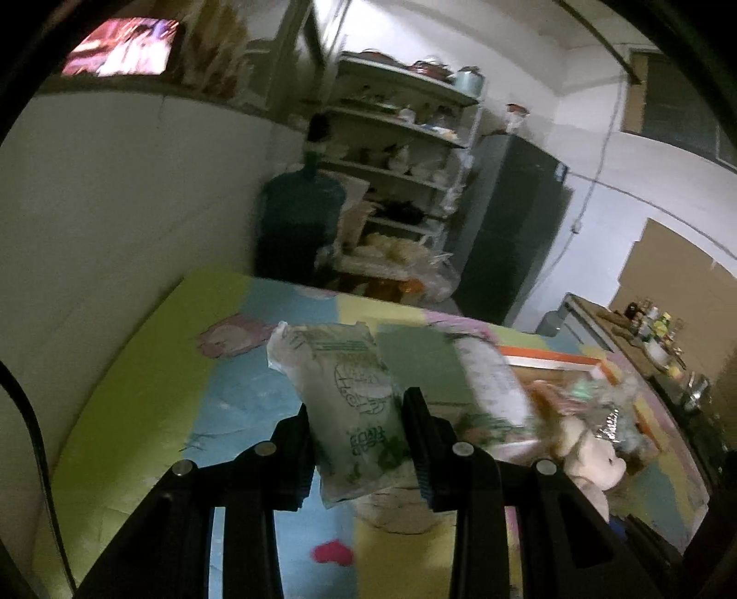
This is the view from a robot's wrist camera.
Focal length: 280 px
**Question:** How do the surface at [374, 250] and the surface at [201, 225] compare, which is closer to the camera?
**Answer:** The surface at [201, 225] is nearer.

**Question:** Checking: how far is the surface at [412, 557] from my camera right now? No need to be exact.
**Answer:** Around 140 mm.

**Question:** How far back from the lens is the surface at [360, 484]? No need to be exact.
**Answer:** About 84 mm.

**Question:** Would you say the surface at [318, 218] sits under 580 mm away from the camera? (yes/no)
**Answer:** No

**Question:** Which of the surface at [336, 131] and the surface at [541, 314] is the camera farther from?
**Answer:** That's the surface at [541, 314].

